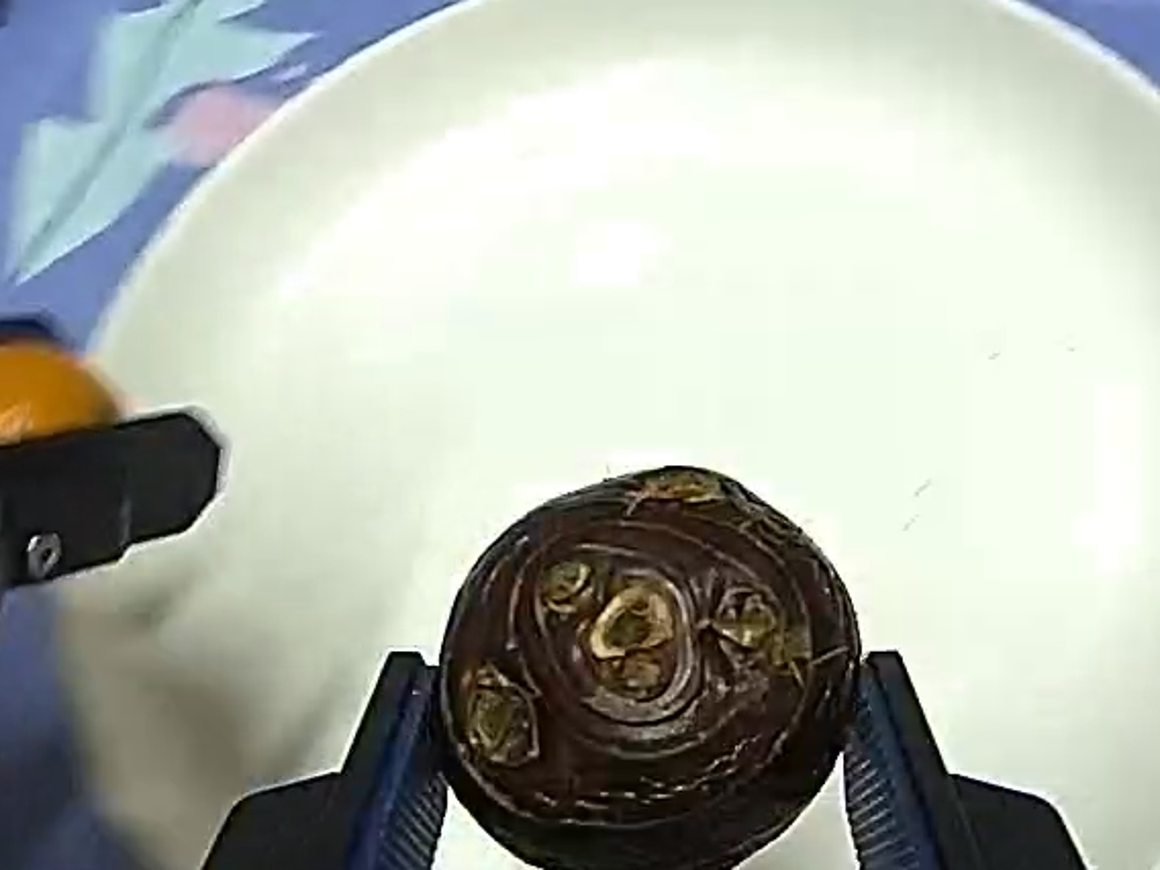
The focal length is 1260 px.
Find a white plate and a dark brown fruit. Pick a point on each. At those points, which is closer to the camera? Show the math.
White plate: pixel (850, 237), depth ≈ 27.9 cm
Dark brown fruit: pixel (646, 660), depth ≈ 10.7 cm
Depths: 10.7 < 27.9
Answer: dark brown fruit
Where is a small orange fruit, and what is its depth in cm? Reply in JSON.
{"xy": [11, 393], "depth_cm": 16.3}
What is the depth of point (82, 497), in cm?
14.5
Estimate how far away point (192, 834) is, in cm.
20.6
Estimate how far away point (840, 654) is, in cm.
11.2
